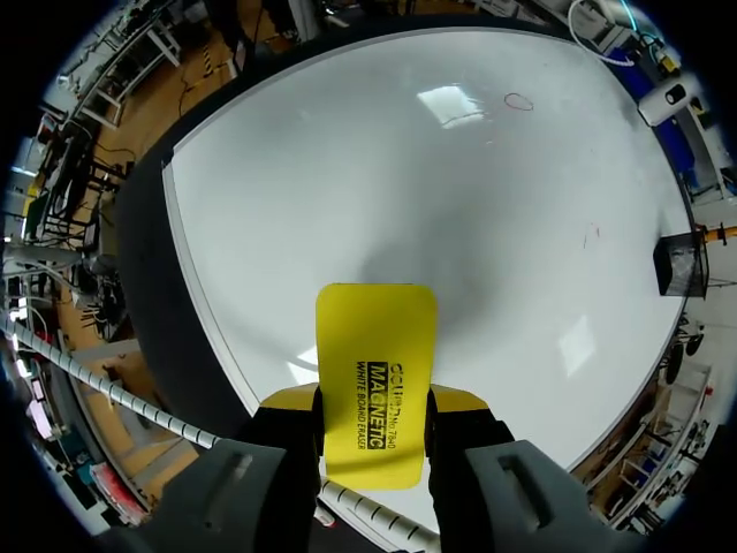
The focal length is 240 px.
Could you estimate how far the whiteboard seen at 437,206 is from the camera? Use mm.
171mm
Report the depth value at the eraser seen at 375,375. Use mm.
87mm
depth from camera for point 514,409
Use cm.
16.6cm
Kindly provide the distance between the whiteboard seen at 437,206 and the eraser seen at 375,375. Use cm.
13.2cm
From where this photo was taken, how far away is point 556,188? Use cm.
16.9cm
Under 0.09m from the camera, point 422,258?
no
